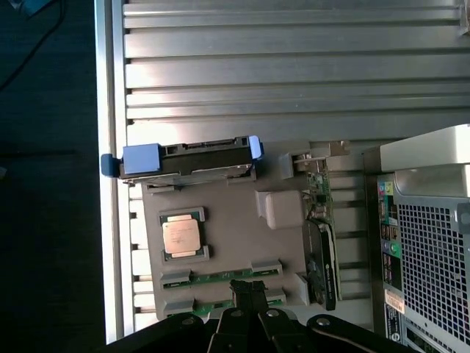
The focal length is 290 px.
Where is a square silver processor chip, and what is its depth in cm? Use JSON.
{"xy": [181, 239], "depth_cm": 34.6}
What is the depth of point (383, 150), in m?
0.32
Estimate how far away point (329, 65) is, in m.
0.39
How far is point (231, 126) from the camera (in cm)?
37.8
